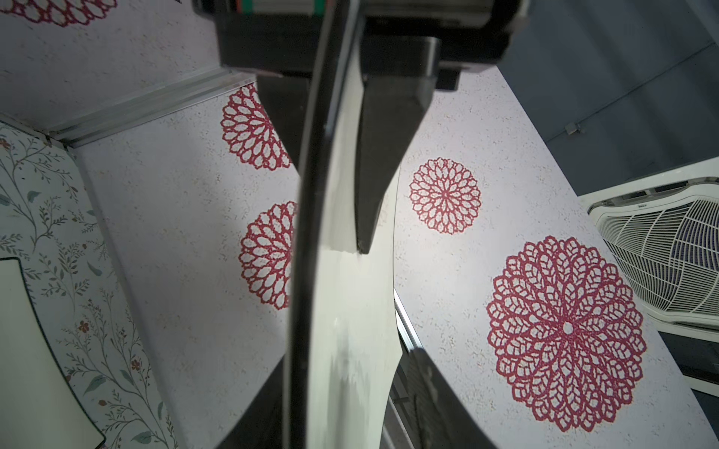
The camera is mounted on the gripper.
Is the distance from the camera to the spot at x=245, y=179 greater than the distance to the spot at x=121, y=428? Write 1 for yes and 0 for no.
1
How far does the camera sit from the spot at x=433, y=208? A rough figure will do.
0.57 m
What distance separates the spot at x=202, y=54 from the camera? A rough figure will do.
0.50 m
